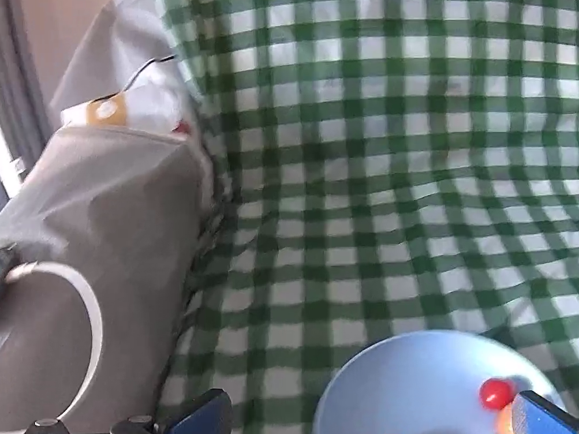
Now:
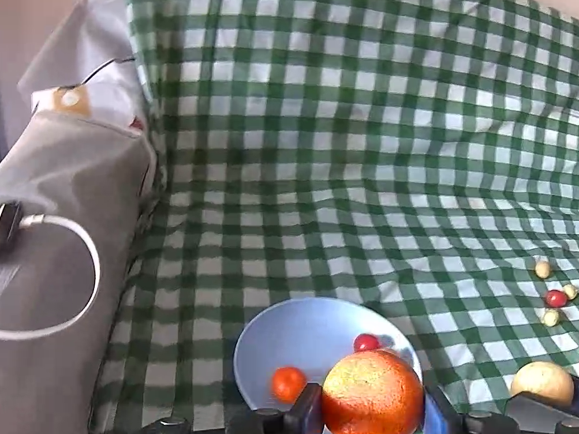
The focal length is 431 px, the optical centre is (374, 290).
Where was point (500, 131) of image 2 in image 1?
out of view
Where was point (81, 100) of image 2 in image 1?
[118, 110]
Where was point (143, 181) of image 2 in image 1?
[198, 194]
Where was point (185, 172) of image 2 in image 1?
[255, 177]
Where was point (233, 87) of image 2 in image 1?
[299, 71]
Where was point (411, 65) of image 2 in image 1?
[509, 24]
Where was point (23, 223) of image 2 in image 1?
[11, 276]
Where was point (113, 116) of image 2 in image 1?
[154, 122]
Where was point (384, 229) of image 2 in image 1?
[505, 227]
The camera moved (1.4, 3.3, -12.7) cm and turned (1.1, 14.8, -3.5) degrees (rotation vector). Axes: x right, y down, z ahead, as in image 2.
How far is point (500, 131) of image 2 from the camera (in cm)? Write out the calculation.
Same point in image 1: out of view, so can't triangulate
Depth by eye ≈ 76.7 cm
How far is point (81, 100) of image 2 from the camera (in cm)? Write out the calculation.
Same point in image 1: (118, 110)
Lens distortion: too large to triangulate
Depth by eye ≈ 48.6 cm
